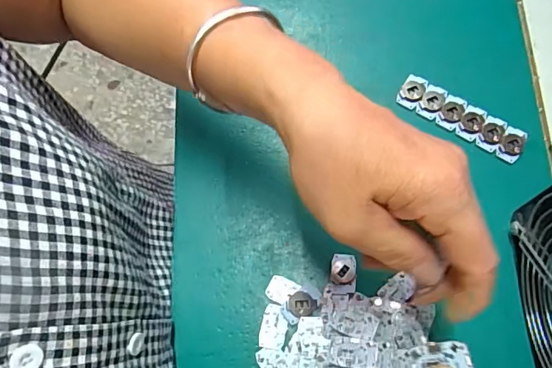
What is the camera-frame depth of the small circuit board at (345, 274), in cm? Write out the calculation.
Edges: (343, 254), (342, 294)
Physical span parallel to the image plane ≈ 3.0 cm
Apparent span = √((343 - 342)² + (294 - 254)²) = 40 px
Focal length ≈ 470 px
Depth = focal length × physical span / apparent span = 470 × 3.0 / 40 = 35.2 cm
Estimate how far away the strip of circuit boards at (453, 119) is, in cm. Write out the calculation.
Edges: (400, 86), (523, 151)
Physical span parallel to the image plane ≈ 11.4 cm
Apparent span = √((523 - 400)² + (151 - 86)²) = 139 px
Depth = focal length × physical span / apparent span = 470 × 11.4 / 139 = 38.5 cm
